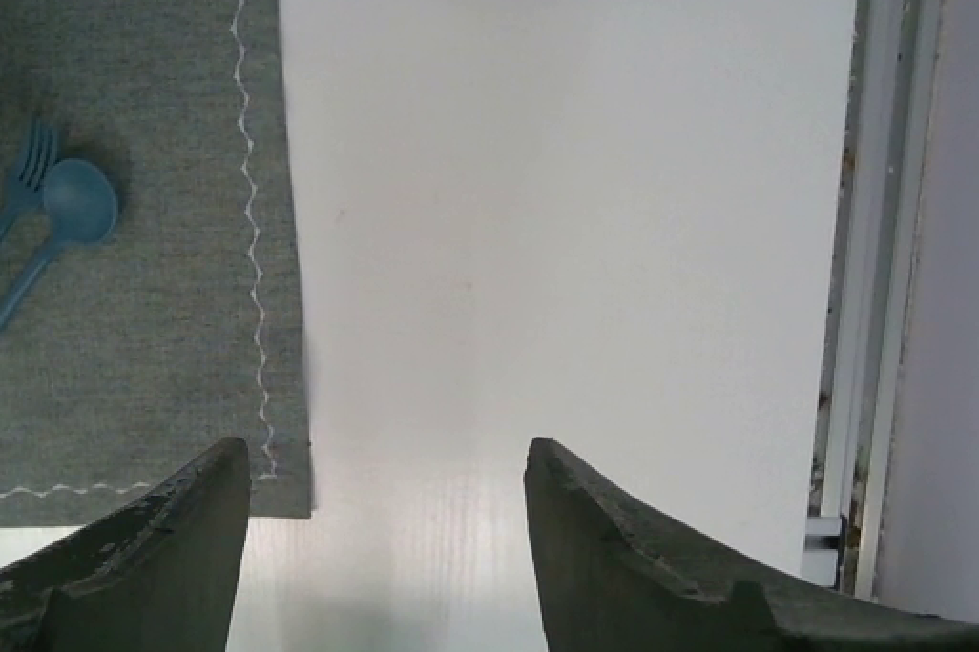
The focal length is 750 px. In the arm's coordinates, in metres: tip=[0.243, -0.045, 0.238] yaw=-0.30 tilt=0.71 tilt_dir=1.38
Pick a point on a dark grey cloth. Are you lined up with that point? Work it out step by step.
Dark grey cloth: pixel (94, 14)
Where the gripper would land if it went straight down: (429, 316)
Error right in the image ≈ -0.165 m
Error up in the image ≈ 0.148 m
Image right, in the arm's axes = (cos(yaw), sin(yaw)) = (cos(-0.30), sin(-0.30)) = (0.955, -0.296)
Image up, in the arm's axes = (-sin(yaw), cos(yaw)) = (0.296, 0.955)
Move = error right × image right + error up × image up = -0.165 × (0.955, -0.296) + 0.148 × (0.296, 0.955) = (-0.114, 0.190) m
New position = tip + move = (0.243, -0.045) + (-0.114, 0.190) = (0.129, 0.145) m
Length of the move = √((-0.114)² + 0.190²) = 0.222 m
Lined up (within 0.02 m)? 0.222 ≥ 0.02, so no
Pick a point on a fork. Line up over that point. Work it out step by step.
Fork: pixel (39, 153)
Where the gripper would land if it went straight down: (429, 316)
Error right in the image ≈ -0.198 m
Error up in the image ≈ 0.081 m
Image right, in the arm's axes = (cos(yaw), sin(yaw)) = (cos(-0.30), sin(-0.30)) = (0.955, -0.296)
Image up, in the arm's axes = (-sin(yaw), cos(yaw)) = (0.296, 0.955)
Move = error right × image right + error up × image up = -0.198 × (0.955, -0.296) + 0.081 × (0.296, 0.955) = (-0.165, 0.136) m
New position = tip + move = (0.243, -0.045) + (-0.165, 0.136) = (0.078, 0.091) m
Length of the move = √((-0.165)² + 0.136²) = 0.214 m
Lined up before moving (within 0.02 m)? 0.214 ≥ 0.02, so no
